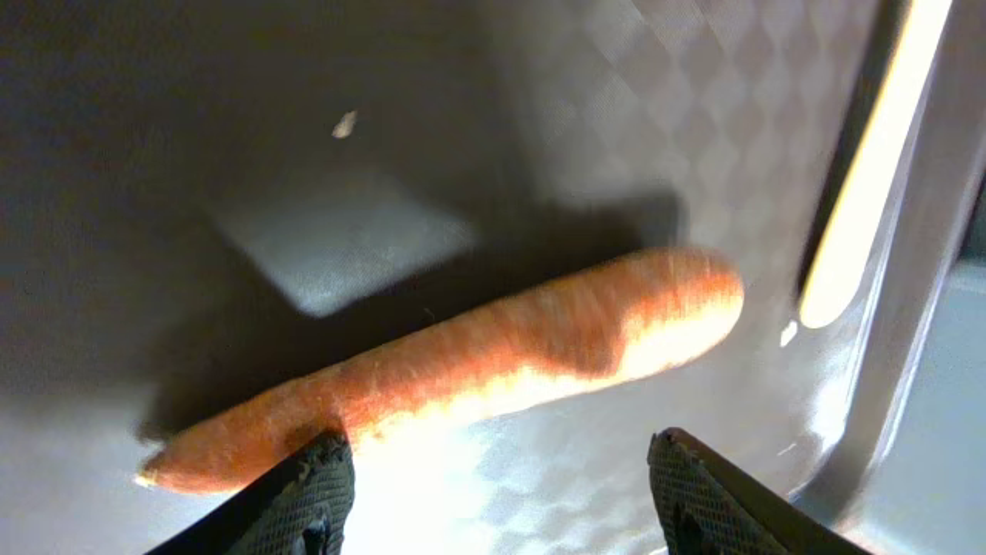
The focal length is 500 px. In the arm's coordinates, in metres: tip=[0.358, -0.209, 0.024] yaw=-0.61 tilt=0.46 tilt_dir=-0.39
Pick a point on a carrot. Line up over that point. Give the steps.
Carrot: pixel (621, 321)
Where the gripper would land: (474, 430)
Offset right in the image: about 0.030 m
Offset up in the image: about 0.021 m
Image right, in the arm's axes = (cos(yaw), sin(yaw)) = (cos(-0.61), sin(-0.61)) = (0.820, -0.573)
Image up, in the arm's axes = (-sin(yaw), cos(yaw)) = (0.573, 0.820)
Move = offset right * image right + offset up * image up = 0.030 * (0.820, -0.573) + 0.021 * (0.573, 0.820) = (0.037, 0.000) m
Goal = tip + move = (0.358, -0.209) + (0.037, 0.000) = (0.395, -0.209) m
Length of the move = sqrt(0.037^2 + 0.000^2) = 0.037 m
Lined up already (within 0.02 m)? 0.037 >= 0.02, so no
